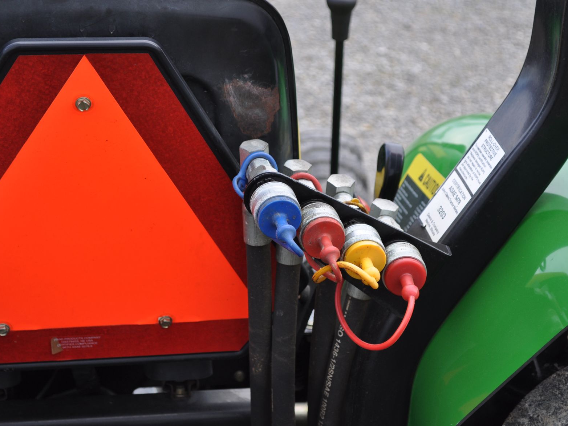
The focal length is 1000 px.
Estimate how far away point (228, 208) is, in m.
1.12
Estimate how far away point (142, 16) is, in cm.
103.4
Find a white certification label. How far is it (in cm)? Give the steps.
Position in the image: (461, 185)
Edge pixels: (427, 233), (495, 138)
Size in pixels = √((495 - 427)² + (233 - 138)²) = 117 px
Real size ≈ 12.8 cm
Depth = focal length · real size / size in pixels = 1000 · 12.8 / 117 = 109.4 cm
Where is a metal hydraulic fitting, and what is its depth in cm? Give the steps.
Position in the image: (277, 213)
Edge pixels: (264, 183), (300, 256)
Size in pixels = √((300 - 264)² + (256 - 183)²) = 81 px
Real size ≈ 7.7 cm
Depth = focal length · real size / size in pixels = 1000 · 7.7 / 81 = 95.1 cm
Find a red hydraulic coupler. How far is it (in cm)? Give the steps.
Position in the image: (322, 236)
Edge pixels: (314, 202), (332, 280)
Size in pixels = √((332 - 314)² + (280 - 202)²) = 80 px
Real size ≈ 7.7 cm
Depth = focal length · real size / size in pixels = 1000 · 7.7 / 80 = 96.2 cm
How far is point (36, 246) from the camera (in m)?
1.10
